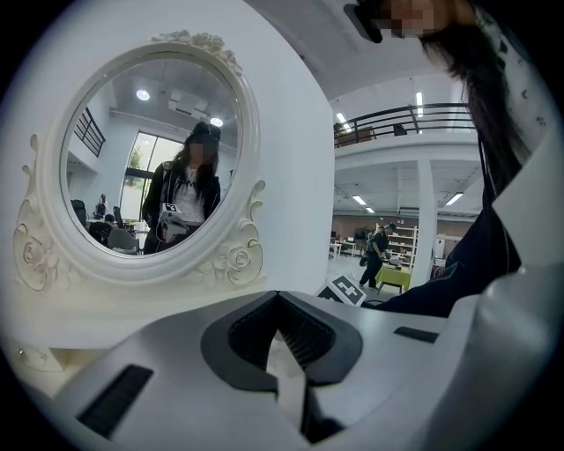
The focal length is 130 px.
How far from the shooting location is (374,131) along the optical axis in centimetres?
228.5

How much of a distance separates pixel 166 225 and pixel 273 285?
1.253 ft

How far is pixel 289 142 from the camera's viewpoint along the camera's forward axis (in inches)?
18.31

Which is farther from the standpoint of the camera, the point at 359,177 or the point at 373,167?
the point at 359,177

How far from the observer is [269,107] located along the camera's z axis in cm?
37.0

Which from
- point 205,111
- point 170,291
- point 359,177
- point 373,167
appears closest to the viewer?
point 170,291

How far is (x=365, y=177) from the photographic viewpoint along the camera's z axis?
2.896 m

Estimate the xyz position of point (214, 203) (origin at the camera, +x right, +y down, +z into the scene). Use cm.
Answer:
(-16.1, -5.3, 30.7)

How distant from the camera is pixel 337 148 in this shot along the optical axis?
2636 mm

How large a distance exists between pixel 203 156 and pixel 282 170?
0.856 feet

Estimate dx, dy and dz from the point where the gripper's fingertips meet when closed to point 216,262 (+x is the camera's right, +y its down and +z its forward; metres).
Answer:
(-0.165, 0.038, 0.195)

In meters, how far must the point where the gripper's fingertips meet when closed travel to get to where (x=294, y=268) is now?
0.463

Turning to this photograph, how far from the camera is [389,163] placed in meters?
1.912

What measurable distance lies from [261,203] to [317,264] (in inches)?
20.90

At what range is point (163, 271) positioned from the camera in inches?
8.29

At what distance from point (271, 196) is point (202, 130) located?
273 mm

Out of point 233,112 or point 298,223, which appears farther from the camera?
point 298,223

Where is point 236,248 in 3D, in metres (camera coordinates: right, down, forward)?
(-0.111, 0.061, 0.331)

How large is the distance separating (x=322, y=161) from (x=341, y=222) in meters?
5.230

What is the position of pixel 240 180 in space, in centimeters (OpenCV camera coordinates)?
(-10.3, -11.8, 32.9)

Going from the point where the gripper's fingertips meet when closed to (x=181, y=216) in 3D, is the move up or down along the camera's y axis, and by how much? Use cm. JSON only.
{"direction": "up", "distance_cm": 7.4}

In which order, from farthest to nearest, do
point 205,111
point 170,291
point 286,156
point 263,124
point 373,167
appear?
point 373,167 > point 286,156 > point 263,124 > point 205,111 > point 170,291

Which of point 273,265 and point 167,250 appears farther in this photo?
point 273,265

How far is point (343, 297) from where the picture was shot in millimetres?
176

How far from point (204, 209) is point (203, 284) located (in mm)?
182

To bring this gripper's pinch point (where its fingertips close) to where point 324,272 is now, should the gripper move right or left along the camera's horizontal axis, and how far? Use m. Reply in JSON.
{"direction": "right", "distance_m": 0.292}

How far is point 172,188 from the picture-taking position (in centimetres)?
24.0
